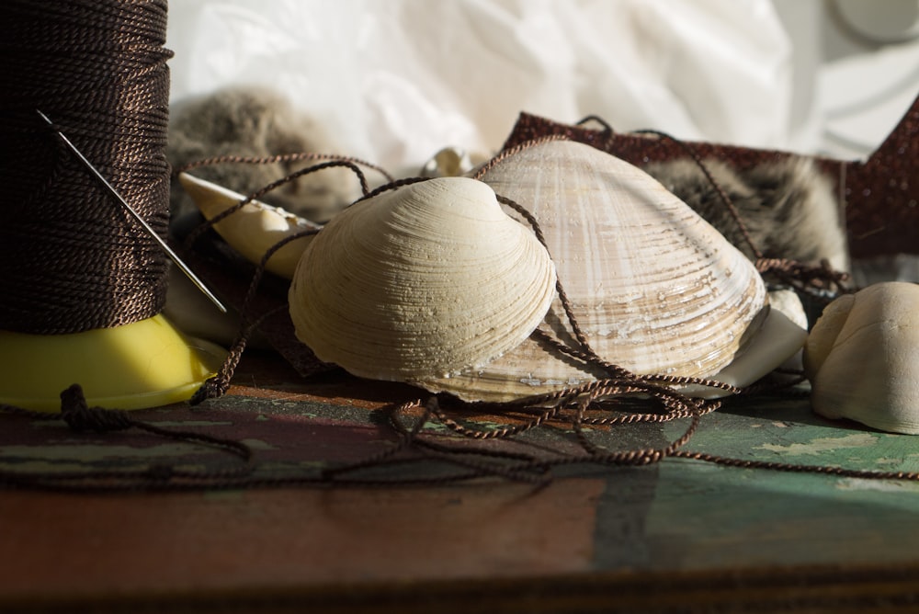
Question: Find the distance between the sewing needle and the camera.
Answer: 18.9 centimeters.

Question: Is the spot at [763, 328] nearer the camera than the small white shell at [420, 282], or is it the reverse?
Answer: The small white shell at [420, 282].

Question: Find the distance between the spot at [80, 498] and the camera.
Answer: 15.3 centimeters.

Question: What's the range from the camera to the spot at [431, 320]?
Answer: 18.0 centimeters.

Question: If you stretched a string from the small white shell at [420, 282] straight to the sewing needle at [136, 215], how long would it be?
Answer: 4.7 centimeters.

Question: Find the distance between the spot at [5, 319] and the camera.
Answer: 18.6 centimeters.

